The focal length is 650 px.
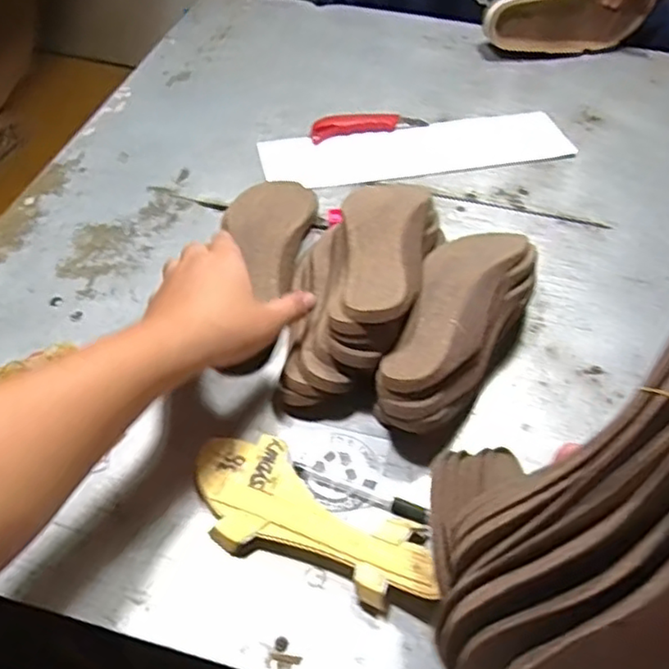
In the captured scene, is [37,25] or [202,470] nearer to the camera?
[202,470]

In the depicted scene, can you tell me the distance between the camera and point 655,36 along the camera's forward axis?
1.054 meters

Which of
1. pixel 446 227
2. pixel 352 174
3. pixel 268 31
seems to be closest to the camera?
pixel 446 227

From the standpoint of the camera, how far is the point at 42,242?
0.717 m

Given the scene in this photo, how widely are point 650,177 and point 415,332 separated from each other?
1.465ft

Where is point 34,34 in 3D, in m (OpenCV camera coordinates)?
(-0.785, -0.785, 1.706)

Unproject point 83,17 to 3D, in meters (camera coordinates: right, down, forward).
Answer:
(-0.656, -0.827, 1.705)

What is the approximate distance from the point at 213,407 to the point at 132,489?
0.098m

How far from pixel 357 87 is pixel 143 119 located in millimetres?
298

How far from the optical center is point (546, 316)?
667 millimetres

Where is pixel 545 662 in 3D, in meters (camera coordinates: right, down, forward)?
(0.070, 0.109, 0.218)

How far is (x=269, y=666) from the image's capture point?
44.8 centimetres

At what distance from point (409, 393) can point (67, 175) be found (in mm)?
528

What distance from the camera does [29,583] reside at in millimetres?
474

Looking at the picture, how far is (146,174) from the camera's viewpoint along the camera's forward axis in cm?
80.2

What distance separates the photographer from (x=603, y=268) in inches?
27.90

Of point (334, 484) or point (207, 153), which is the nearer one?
point (334, 484)

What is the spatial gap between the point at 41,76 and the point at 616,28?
1.441 metres

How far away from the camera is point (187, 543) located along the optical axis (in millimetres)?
508

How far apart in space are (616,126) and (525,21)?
22.7 cm

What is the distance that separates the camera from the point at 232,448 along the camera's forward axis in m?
0.542

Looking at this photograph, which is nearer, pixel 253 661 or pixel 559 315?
pixel 253 661

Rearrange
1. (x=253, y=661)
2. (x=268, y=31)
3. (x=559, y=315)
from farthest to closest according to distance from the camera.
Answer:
(x=268, y=31) → (x=559, y=315) → (x=253, y=661)
